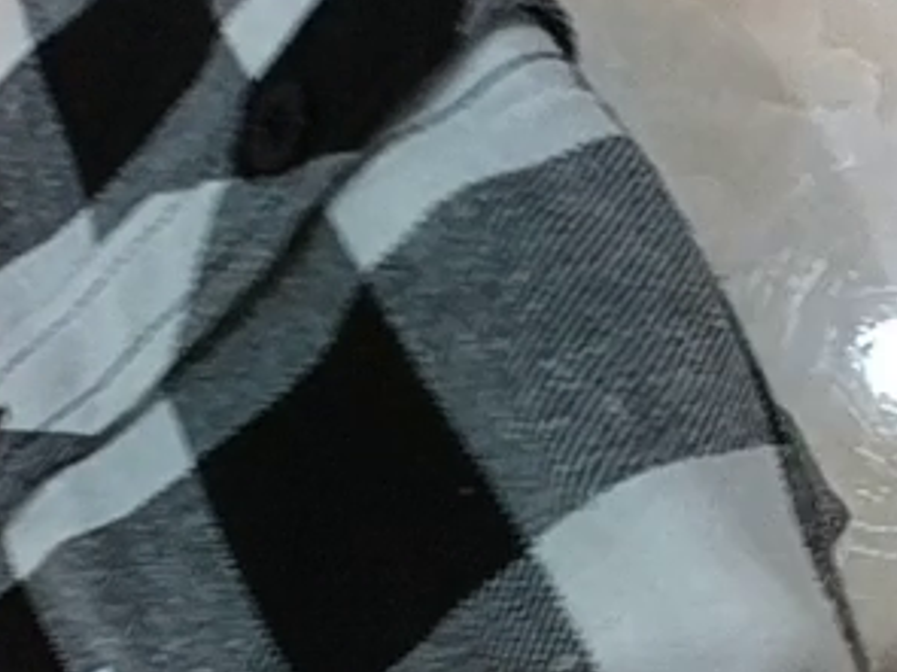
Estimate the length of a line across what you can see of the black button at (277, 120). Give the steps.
Physical span ~ 1.4 cm
Edge pixels: (264, 173), (288, 76)
Apparent span = sqrt((288 - 264)**2 + (173 - 76)**2) = 100 px
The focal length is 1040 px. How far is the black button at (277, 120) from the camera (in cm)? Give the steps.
Distance from the camera = focal length * physical span / apparent span = 1040 * 1.4 / 100 = 14.6 cm
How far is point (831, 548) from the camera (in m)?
0.14
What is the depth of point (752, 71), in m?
0.16
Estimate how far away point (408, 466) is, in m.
0.12
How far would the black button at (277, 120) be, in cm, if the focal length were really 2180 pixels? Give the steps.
Distance from the camera = focal length * physical span / apparent span = 2180 * 1.4 / 100 = 30.5 cm
